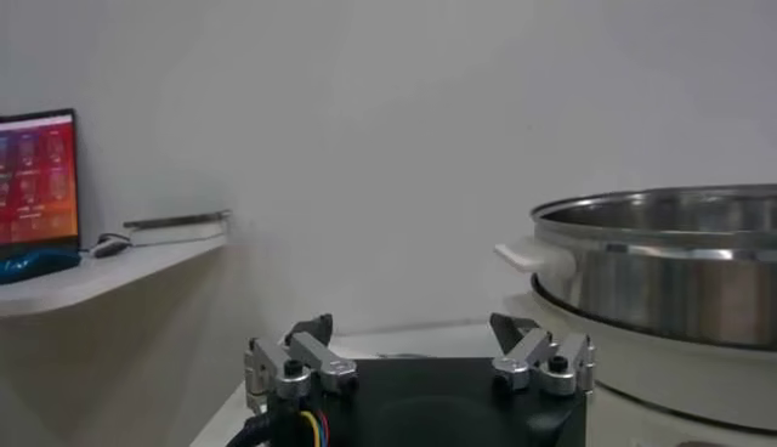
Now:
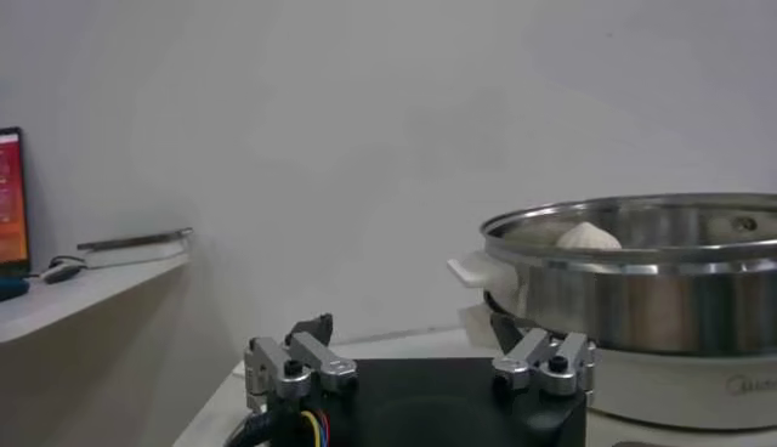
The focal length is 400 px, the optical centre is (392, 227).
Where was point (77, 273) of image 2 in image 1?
[122, 250]
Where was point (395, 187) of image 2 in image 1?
[432, 176]
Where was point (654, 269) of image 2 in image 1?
[728, 254]
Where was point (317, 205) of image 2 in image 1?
[354, 192]
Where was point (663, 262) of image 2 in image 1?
[738, 247]
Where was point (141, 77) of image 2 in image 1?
[187, 61]
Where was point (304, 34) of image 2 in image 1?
[347, 20]
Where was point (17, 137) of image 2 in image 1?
[71, 118]
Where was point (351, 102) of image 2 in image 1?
[392, 89]
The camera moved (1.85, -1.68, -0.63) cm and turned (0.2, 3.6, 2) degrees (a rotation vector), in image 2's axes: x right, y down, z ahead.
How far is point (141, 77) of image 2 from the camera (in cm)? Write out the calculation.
Match in image 1: (187, 61)
Lens distortion: small
With the camera's turn undone = (187, 61) rotated by (-0.2, -3.6, -2) degrees = (149, 65)
Shift in y = 65 − 77 = -12 px
Pixels from centre = 65 − 227 = -162 px
Depth = (focal length × move down − pixels from centre × move ahead) ÷ shift = (400 × (-1.68) − (-162) × (-0.63)) ÷ (-12) = (-672 − 102.06) ÷ (-12) = -774.06 ÷ (-12) = 64.5 cm
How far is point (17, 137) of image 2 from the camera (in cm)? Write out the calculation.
Match in image 1: (71, 118)
Lens distortion: small
With the camera's turn undone = (71, 118) rotated by (-0.2, -3.6, -2) degrees = (24, 126)
Shift in y = 126 − 137 = -11 px
Pixels from centre = 126 − 227 = -101 px
Depth = (focal length × move down − pixels from centre × move ahead) ÷ shift = (400 × (-1.68) − (-101) × (-0.63)) ÷ (-11) = (-672 − 63.63) ÷ (-11) = -735.63 ÷ (-11) = 66.9 cm
